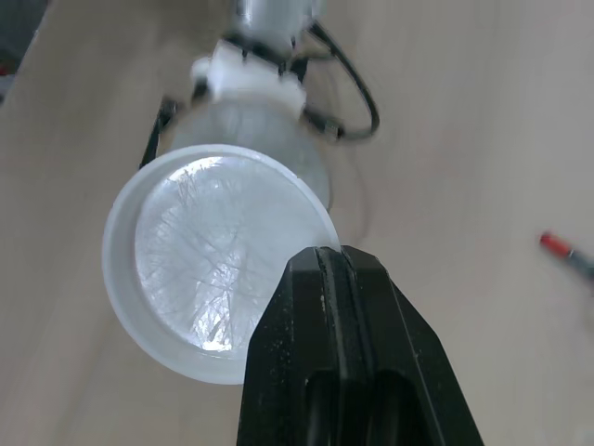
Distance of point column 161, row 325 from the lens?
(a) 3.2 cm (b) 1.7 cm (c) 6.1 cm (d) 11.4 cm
d
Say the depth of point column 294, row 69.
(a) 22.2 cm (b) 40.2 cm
a
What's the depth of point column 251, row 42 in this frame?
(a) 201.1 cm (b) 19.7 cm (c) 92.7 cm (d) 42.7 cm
b
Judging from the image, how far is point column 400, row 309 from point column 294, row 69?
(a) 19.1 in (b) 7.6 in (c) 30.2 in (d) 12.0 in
b
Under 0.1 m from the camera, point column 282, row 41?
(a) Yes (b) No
b
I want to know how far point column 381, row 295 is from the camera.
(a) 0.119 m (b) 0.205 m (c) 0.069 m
c
